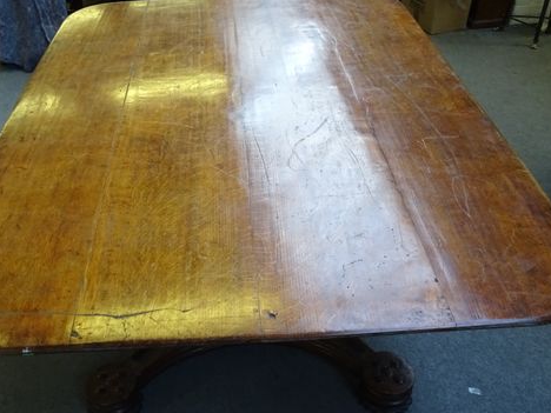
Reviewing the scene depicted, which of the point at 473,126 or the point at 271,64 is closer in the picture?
the point at 473,126

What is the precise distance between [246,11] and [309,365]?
103 centimetres

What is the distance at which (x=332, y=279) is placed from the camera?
30.8 inches

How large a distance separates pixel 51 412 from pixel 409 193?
41.0 inches

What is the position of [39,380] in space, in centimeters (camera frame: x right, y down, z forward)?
(-62, 46, 145)

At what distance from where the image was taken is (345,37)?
1.47 meters

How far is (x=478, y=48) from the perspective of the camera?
3134 millimetres

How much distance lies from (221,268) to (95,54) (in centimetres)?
86

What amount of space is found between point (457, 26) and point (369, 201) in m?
2.78

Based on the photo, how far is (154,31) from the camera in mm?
1530

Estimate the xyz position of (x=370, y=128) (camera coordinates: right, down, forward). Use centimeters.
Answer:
(19, -15, 110)

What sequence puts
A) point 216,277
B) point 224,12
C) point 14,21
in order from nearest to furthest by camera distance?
point 216,277
point 224,12
point 14,21

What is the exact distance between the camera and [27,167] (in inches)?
39.7

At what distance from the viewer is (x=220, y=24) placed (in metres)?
1.57

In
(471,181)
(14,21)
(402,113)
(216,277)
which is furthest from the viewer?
(14,21)

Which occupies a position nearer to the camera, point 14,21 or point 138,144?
point 138,144

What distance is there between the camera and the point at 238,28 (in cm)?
154

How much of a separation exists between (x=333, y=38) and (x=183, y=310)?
3.15 ft

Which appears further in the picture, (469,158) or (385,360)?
(385,360)

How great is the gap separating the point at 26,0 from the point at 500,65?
243 cm

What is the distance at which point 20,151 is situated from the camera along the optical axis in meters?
1.05

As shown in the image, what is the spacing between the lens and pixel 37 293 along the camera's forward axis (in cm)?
76

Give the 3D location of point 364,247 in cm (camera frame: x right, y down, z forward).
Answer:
(13, 6, 83)
